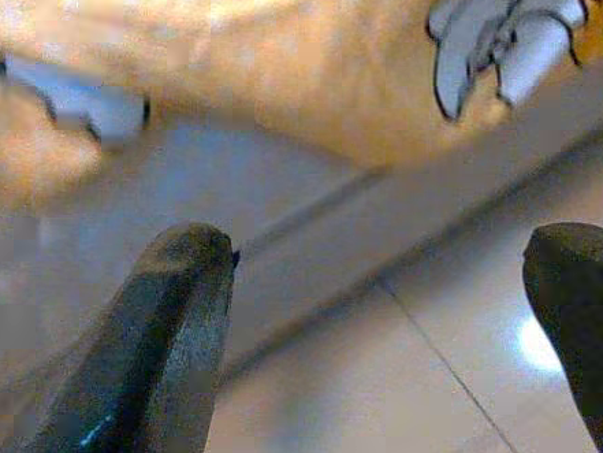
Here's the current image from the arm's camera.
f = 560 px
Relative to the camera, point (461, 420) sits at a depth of 26.8 inches.
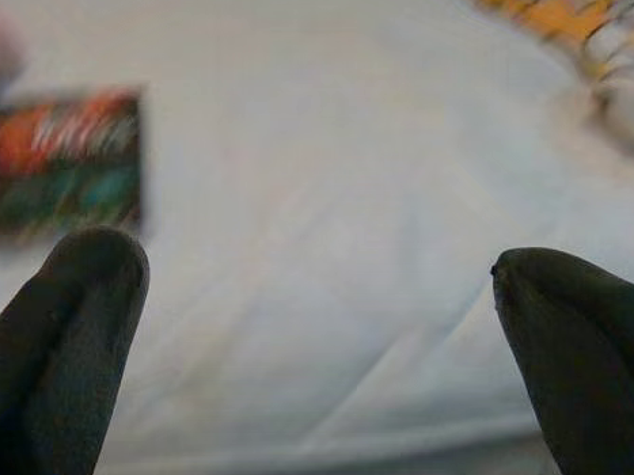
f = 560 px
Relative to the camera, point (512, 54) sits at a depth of 26.3 inches.
